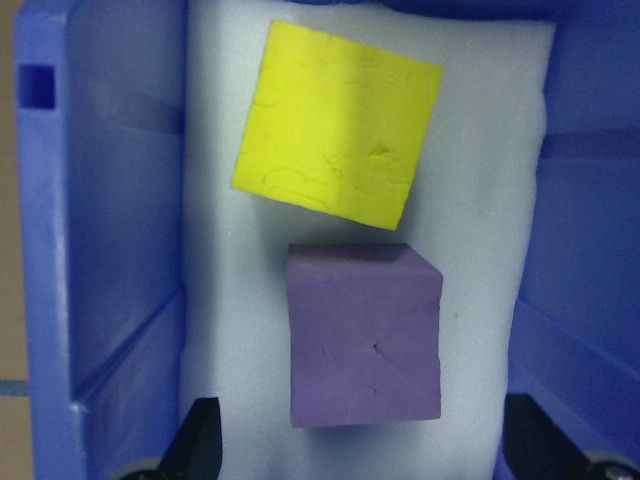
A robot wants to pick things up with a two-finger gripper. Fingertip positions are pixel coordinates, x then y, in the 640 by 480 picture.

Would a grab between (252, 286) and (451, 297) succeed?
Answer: Yes

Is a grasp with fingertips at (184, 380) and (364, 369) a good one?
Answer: No

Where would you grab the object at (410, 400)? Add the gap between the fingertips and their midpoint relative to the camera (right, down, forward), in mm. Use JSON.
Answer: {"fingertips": [[263, 325], [442, 320]], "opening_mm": 79, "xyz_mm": [13, 36, 202]}

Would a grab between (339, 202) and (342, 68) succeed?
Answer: No

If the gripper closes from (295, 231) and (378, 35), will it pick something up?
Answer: Yes

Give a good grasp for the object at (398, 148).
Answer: [[228, 105], [426, 161]]

